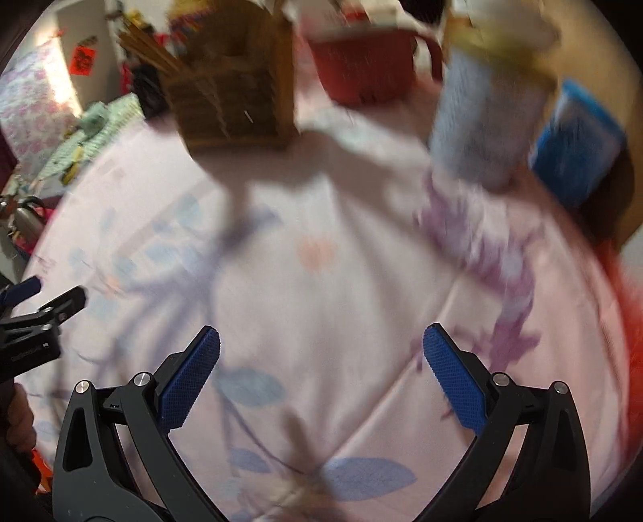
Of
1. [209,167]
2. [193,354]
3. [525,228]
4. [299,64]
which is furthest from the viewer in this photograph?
[299,64]

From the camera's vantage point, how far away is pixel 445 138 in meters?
0.24

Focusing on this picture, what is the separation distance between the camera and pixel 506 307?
0.16 meters

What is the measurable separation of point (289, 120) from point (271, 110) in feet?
0.11

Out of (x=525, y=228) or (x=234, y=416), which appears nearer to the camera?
(x=234, y=416)

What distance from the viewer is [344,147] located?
273 mm

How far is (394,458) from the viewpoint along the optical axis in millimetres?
112

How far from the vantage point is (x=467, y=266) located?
188 mm

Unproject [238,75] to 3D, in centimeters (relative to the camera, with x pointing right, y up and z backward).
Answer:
(-8.3, 18.0, -18.7)

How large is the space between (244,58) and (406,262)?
0.24 m

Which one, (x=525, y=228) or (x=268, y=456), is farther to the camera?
(x=525, y=228)

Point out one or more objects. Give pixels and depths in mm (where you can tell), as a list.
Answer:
- tall pale-blue jar [482,120]: 184 mm
- blue box [574,148]
- red container [363,60]: 248 mm
- wooden utensil holder [233,96]: 208 mm

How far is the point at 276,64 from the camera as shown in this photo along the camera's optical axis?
17.8 centimetres

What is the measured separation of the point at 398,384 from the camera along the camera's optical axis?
140 millimetres

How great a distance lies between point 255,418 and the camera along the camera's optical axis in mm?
128

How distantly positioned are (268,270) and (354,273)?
65 millimetres

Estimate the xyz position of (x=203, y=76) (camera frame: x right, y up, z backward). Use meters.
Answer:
(-0.125, 0.188, -0.185)

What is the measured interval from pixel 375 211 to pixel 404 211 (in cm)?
2.8
